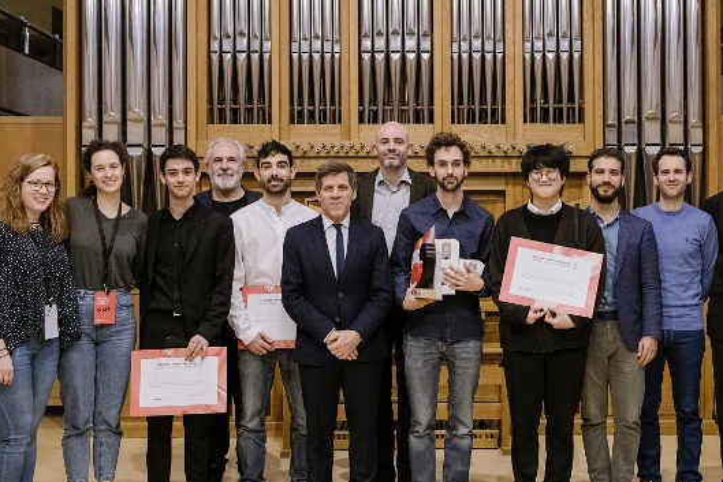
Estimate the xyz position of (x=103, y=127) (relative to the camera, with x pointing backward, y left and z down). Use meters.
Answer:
(-5.31, 1.67, -0.74)

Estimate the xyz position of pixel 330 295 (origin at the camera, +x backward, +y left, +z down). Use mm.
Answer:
(-3459, 131, 237)

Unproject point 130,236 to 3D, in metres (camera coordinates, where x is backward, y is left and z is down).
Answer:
(-3.61, 1.02, -0.02)

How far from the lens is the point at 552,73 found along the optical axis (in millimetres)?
5092

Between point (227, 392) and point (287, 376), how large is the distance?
11.8 inches

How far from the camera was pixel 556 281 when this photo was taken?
3.30 metres

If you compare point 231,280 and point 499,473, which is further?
point 499,473

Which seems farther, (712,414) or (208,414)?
(712,414)

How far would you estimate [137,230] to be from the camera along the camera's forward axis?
11.9 feet

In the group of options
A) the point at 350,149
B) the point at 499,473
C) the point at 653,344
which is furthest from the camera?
the point at 350,149

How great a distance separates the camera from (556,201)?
343 centimetres

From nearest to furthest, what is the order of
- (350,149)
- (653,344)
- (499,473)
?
1. (653,344)
2. (499,473)
3. (350,149)

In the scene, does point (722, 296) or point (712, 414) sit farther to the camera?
point (712, 414)

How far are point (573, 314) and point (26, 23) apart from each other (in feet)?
19.1

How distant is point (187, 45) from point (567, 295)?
319cm

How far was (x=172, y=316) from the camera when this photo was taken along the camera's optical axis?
11.8 ft

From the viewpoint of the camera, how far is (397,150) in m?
3.76

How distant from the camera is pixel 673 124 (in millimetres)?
4951

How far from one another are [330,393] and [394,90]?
238cm

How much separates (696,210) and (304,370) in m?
2.00

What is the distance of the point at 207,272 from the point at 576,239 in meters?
1.64

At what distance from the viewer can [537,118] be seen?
5.12 meters

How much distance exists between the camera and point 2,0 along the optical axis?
9401mm
